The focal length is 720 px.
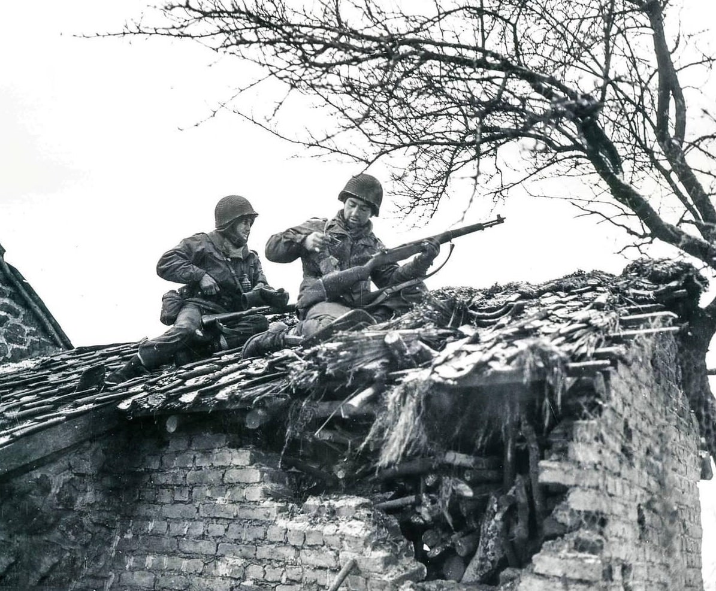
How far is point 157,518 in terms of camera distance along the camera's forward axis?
5699 millimetres

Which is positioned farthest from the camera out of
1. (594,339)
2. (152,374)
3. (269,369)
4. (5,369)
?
(5,369)

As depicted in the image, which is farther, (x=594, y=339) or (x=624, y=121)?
(x=624, y=121)

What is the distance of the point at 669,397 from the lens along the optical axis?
19.8 ft

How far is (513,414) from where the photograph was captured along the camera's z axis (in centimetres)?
425

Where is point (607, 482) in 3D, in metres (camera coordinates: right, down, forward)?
(1.49, 1.12, 4.28)

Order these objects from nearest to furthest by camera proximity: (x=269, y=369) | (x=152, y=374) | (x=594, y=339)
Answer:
(x=594, y=339) → (x=269, y=369) → (x=152, y=374)

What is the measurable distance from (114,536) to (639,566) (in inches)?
158

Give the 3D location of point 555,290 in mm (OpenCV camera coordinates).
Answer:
(1600, -39, 5805)

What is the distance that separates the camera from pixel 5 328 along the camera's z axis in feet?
34.1

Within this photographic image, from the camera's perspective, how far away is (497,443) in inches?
178

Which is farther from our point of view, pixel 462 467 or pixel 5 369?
pixel 5 369

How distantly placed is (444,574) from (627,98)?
5.27 m

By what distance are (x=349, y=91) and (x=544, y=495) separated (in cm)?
426

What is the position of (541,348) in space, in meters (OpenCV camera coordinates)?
(1.00, 0.29, 3.92)

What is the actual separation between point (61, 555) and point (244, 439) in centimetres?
177

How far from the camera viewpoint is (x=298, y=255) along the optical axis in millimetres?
7137

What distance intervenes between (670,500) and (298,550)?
112 inches

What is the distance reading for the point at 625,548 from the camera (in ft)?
14.3

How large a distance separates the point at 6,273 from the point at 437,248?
6731 mm

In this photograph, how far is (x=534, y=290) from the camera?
5848 mm

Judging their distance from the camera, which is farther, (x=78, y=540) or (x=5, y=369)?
(x=5, y=369)

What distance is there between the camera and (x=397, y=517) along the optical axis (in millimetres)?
4695
